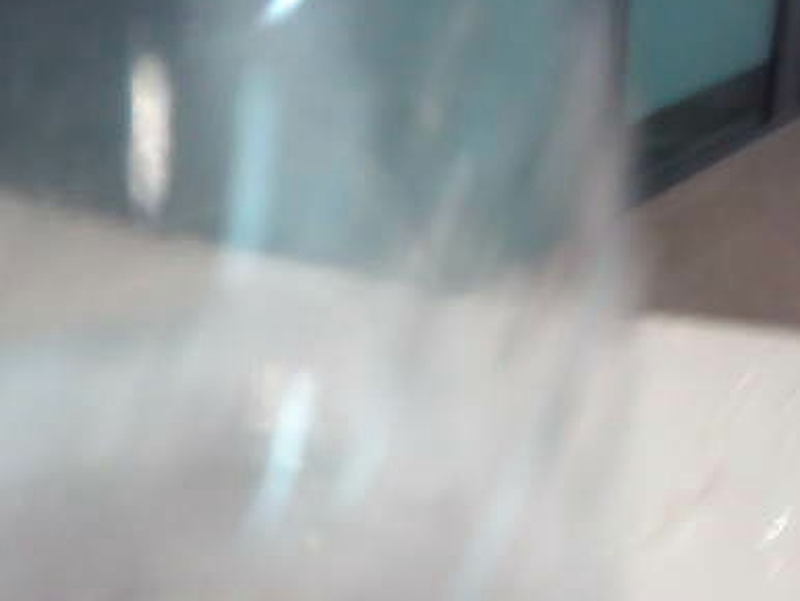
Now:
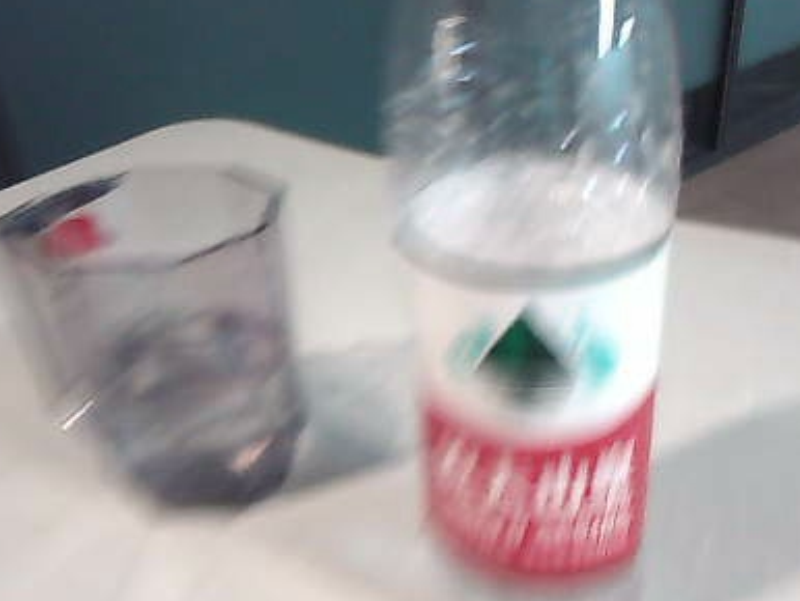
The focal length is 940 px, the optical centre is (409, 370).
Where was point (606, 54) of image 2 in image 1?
moved
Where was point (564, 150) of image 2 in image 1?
moved
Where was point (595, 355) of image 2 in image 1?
out of view
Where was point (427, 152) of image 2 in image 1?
moved
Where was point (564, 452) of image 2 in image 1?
out of view
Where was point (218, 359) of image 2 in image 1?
out of view
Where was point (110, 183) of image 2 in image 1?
out of view
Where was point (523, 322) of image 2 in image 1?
out of view
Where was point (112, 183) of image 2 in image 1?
out of view
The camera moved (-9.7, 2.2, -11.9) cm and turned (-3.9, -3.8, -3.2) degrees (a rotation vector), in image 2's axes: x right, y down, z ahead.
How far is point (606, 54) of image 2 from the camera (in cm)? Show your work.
Same point in image 1: it moved, so can't triangulate
Estimated depth ≈ 17.5 cm
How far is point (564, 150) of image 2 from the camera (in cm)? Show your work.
Same point in image 1: it moved, so can't triangulate
Estimated depth ≈ 18.1 cm
